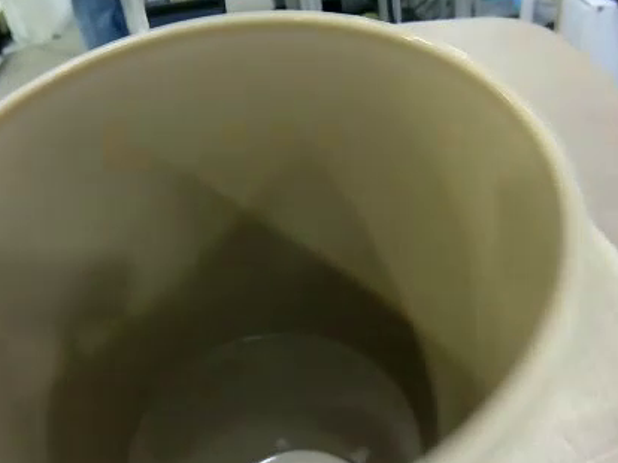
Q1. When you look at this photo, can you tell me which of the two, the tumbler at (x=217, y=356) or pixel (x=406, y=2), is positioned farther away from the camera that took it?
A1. pixel (x=406, y=2)

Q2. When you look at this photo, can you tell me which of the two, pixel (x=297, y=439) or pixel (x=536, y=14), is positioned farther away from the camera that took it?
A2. pixel (x=536, y=14)

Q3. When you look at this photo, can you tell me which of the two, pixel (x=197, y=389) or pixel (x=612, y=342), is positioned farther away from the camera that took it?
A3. pixel (x=612, y=342)

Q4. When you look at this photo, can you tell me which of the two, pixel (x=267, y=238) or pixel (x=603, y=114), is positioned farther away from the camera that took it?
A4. pixel (x=603, y=114)

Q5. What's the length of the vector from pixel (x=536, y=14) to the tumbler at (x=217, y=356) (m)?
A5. 2.726

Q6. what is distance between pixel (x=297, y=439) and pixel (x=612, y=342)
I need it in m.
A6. 0.164

